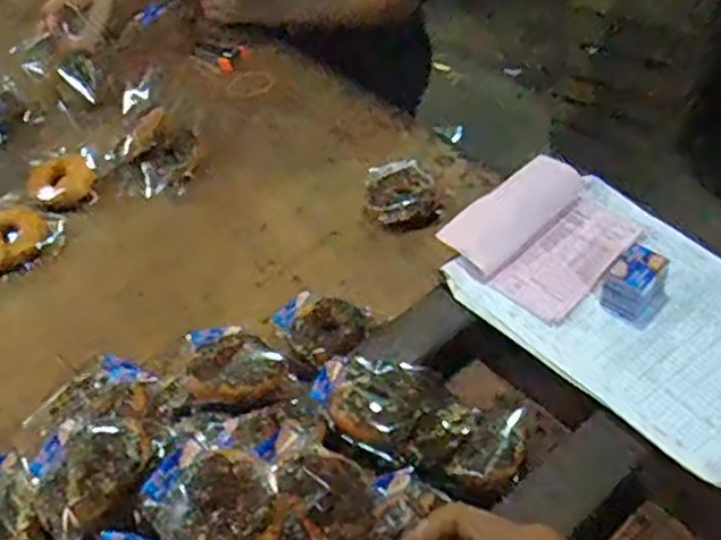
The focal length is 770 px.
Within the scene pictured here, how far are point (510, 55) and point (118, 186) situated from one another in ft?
5.235

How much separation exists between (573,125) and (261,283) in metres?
1.594

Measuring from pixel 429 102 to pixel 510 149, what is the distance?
0.924 feet

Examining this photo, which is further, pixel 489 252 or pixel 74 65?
pixel 74 65

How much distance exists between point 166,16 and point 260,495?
0.892 metres

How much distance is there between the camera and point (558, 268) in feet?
2.481

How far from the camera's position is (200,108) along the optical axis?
103.1 centimetres

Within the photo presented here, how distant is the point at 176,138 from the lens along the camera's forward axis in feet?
3.228

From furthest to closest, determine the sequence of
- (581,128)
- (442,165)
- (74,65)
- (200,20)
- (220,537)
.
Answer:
(581,128) > (200,20) > (74,65) > (442,165) > (220,537)

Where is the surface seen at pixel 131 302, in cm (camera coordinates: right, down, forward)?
(-25.4, 3.6, 84.6)

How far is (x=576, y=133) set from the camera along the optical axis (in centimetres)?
221.6

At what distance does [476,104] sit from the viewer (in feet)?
7.469

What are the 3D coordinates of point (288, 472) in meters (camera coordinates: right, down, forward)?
(-0.052, 0.147, 0.556)

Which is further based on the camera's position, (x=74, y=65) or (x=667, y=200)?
(x=667, y=200)

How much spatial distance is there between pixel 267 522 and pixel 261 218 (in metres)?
0.455

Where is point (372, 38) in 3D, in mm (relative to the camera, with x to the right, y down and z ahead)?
(22, -404, 1333)

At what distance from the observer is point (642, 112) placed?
6.788ft

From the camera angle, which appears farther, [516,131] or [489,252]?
[516,131]

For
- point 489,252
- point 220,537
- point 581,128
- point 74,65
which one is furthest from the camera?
point 581,128

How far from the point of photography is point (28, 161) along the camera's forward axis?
98.7 cm

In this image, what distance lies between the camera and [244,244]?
2.892ft

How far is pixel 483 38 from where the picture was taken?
2264 mm

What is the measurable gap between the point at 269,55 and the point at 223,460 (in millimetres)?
718
